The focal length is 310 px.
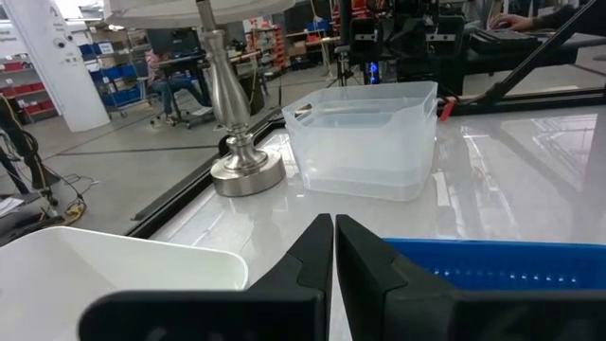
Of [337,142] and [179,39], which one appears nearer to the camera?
[337,142]

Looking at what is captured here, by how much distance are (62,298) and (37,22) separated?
4624 millimetres

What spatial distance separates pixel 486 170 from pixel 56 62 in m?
4.713

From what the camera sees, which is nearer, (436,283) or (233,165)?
(436,283)

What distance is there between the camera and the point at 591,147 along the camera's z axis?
0.360 meters

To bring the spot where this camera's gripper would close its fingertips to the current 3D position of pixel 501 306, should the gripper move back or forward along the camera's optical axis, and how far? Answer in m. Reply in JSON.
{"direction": "back", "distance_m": 0.074}

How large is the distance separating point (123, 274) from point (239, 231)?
0.526 feet

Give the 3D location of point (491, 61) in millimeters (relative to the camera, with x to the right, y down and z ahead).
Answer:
(562, -340, 917)

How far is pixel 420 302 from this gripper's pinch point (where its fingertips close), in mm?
66

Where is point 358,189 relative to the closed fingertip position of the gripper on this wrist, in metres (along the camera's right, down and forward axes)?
(0.060, 0.002, 0.297)

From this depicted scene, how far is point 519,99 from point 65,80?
15.327ft

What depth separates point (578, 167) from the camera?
1.095 feet

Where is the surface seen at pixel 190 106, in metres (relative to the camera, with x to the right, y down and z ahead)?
(-1.547, -0.903, 4.114)

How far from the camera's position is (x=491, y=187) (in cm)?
33.8

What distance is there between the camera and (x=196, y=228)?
0.402 m

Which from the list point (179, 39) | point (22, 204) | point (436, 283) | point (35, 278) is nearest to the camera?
point (436, 283)

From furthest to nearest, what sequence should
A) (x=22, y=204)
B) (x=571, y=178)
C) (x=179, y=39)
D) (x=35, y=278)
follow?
(x=179, y=39) → (x=22, y=204) → (x=571, y=178) → (x=35, y=278)

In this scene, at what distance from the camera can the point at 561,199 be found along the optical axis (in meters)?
0.300

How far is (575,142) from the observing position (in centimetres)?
37.2

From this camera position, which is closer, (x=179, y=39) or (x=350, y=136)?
(x=350, y=136)

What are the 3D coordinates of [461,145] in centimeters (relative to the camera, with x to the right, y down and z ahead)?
(21.9, -4.0, 42.9)

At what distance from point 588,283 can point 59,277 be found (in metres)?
0.374

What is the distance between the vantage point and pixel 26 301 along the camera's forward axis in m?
0.209

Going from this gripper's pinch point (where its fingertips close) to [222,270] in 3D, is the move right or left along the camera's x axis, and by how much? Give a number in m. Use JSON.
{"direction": "left", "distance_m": 0.058}

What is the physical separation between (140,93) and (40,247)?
15.753ft

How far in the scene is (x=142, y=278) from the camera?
0.219 meters

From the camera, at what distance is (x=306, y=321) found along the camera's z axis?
0.036 m
